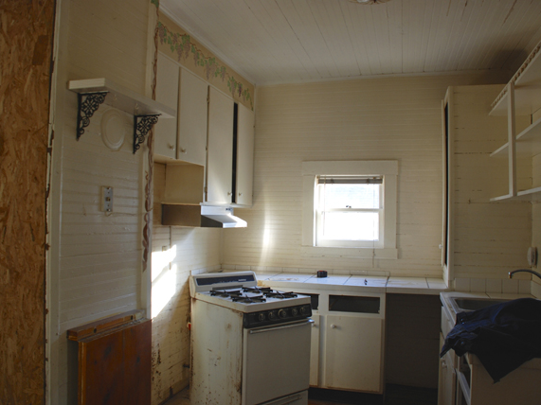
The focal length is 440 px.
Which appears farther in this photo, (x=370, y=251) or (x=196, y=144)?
(x=370, y=251)

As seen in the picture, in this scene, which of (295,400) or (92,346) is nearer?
(92,346)

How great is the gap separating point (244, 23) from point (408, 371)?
11.1 feet

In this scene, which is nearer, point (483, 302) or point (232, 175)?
point (483, 302)

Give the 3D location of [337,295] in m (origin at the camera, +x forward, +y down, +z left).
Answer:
(3.85, 0.81, -0.58)

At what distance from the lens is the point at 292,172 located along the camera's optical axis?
15.0ft

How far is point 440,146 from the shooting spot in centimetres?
426

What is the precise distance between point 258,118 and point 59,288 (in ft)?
10.5

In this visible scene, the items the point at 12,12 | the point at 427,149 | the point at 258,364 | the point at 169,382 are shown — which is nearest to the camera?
the point at 12,12

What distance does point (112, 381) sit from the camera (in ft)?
6.67

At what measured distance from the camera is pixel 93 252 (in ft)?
6.73

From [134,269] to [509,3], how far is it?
9.26 ft

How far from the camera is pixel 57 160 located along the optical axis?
1836 millimetres

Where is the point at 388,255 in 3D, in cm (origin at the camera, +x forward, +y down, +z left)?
(429, 51, -114)

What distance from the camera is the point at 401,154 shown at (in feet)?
14.2

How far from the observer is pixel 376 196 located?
14.5 feet

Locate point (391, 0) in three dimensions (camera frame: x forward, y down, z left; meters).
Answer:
(2.82, -1.28, -0.77)

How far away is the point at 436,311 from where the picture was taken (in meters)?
4.15

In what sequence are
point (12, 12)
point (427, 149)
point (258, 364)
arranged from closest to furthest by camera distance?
point (12, 12)
point (258, 364)
point (427, 149)

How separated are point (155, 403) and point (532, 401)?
2.59m

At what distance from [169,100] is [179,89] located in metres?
0.18

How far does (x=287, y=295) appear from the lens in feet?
11.1

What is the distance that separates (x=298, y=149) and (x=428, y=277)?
177 centimetres
